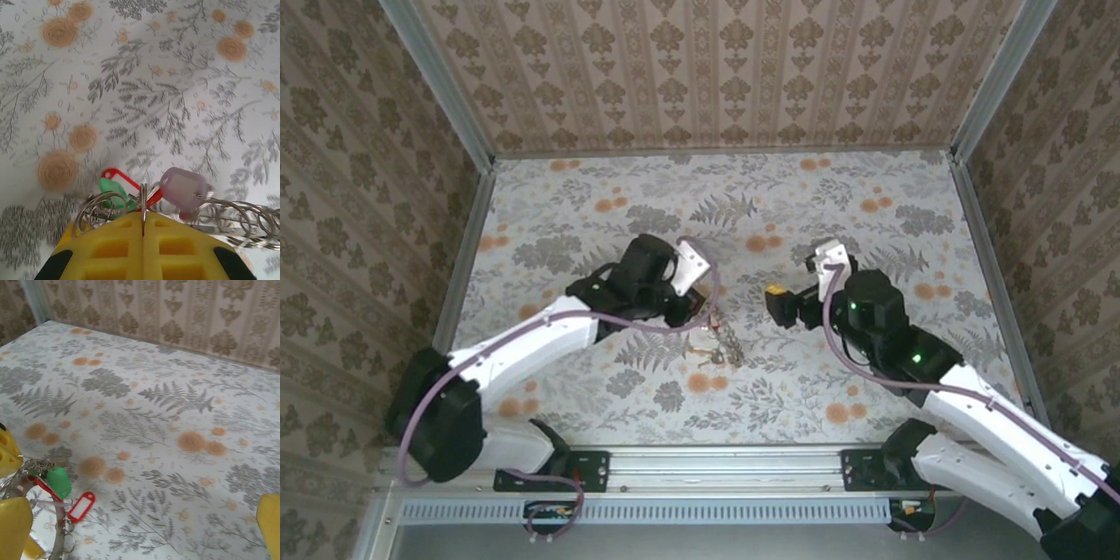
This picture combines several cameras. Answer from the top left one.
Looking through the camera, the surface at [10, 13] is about 0.283m away.
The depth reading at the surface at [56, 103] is 0.251m.
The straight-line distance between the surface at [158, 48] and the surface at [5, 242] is 0.268m.
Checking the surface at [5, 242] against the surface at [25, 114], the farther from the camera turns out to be the surface at [25, 114].
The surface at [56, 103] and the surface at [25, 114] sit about 0.035m from each other.
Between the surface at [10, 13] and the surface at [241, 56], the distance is 0.299m.
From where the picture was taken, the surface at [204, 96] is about 0.271m away.
